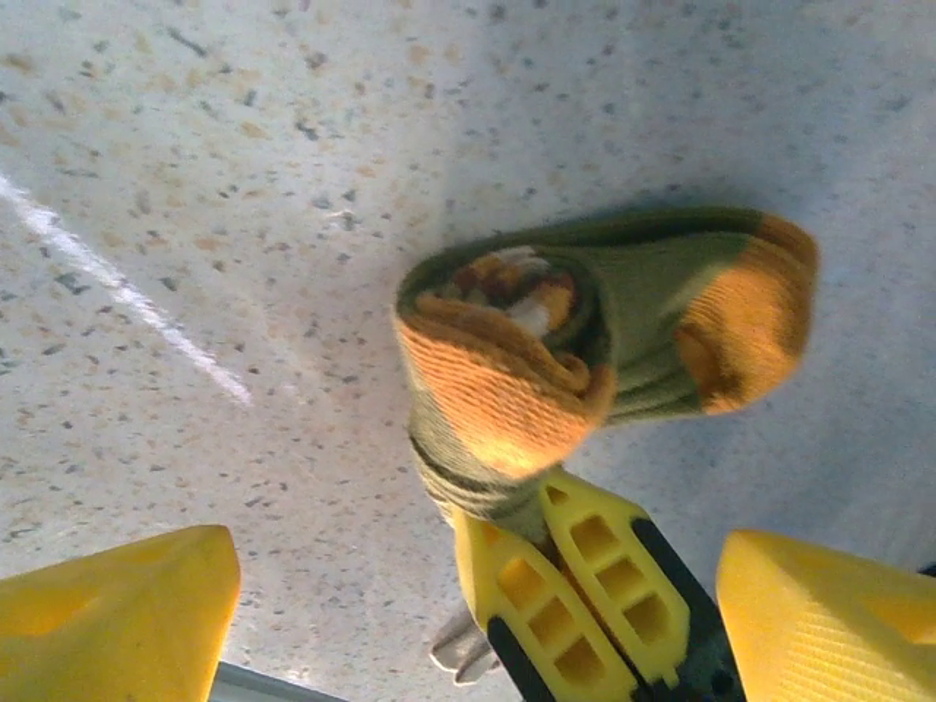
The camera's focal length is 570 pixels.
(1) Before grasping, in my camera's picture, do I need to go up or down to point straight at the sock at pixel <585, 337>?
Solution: Move the hand up.
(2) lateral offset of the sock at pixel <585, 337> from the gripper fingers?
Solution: 2.5 centimetres to the right.
